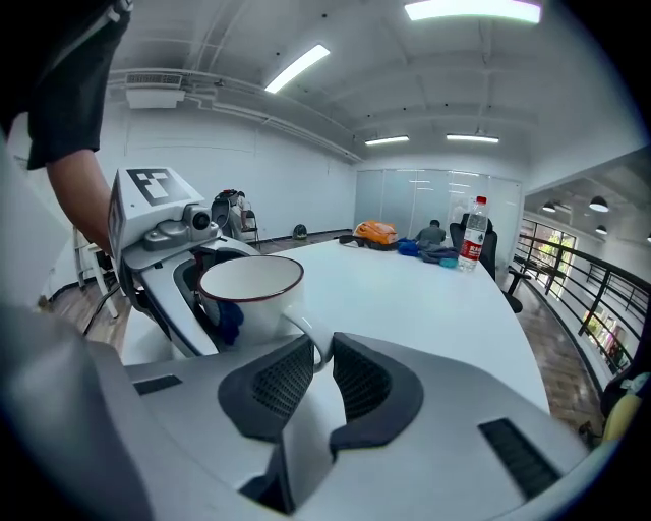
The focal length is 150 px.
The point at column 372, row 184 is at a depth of 5.11 meters.
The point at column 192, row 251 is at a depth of 0.12 meters.
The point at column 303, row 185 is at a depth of 4.20 meters.
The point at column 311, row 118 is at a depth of 3.23 meters.
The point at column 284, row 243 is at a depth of 3.95 meters.
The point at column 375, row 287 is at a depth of 0.31 meters.
